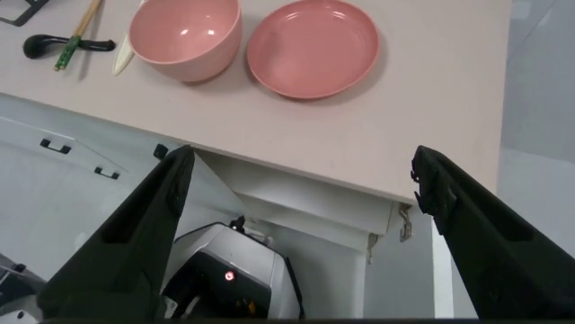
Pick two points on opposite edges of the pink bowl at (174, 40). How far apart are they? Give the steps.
Physical span ≈ 13.6 cm
Endpoints: (130, 40), (240, 40)
Span in pixels = 240 - 130 = 110 px
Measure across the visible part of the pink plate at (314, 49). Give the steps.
Physical span ≈ 16.7 cm
Endpoints: (248, 49), (378, 49)
Span in pixels = 378 - 248 = 130 px
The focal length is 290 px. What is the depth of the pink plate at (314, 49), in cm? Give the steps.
Distance = focal length × physical span / span in pixels = 290 × 16.7 / 130 = 37.3 cm
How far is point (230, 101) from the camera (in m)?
0.377
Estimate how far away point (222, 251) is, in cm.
88.3
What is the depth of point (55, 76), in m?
0.453
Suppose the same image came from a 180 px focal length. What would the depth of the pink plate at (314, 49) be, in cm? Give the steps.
Distance = focal length × physical span / span in pixels = 180 × 16.7 / 130 = 23.1 cm
